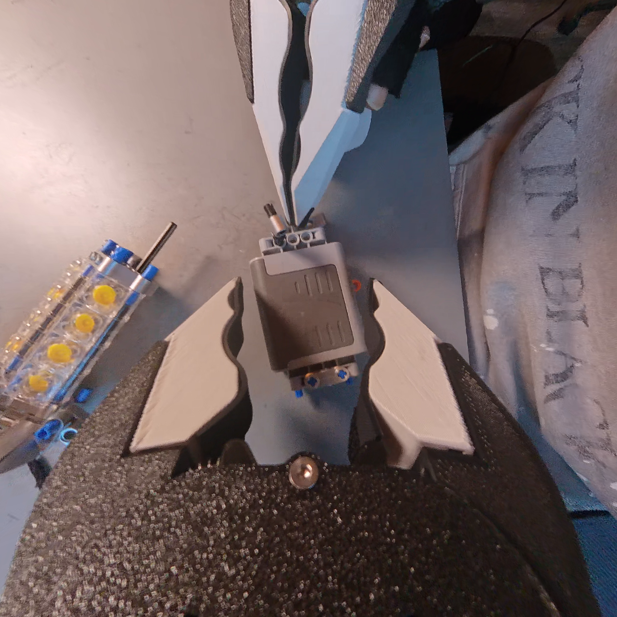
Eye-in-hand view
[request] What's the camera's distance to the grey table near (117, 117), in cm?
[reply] 18 cm
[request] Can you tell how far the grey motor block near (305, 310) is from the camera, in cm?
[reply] 14 cm
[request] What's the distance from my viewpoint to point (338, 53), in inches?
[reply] 4 in
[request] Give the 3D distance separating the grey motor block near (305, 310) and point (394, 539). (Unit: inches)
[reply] 4 in
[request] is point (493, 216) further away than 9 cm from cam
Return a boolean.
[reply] true
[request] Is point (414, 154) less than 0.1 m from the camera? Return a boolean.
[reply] false
